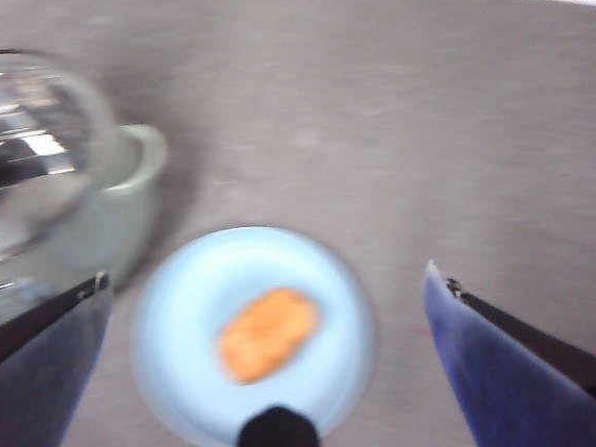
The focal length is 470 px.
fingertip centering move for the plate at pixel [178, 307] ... left by 87 mm, down by 188 mm
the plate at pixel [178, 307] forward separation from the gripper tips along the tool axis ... 262 mm
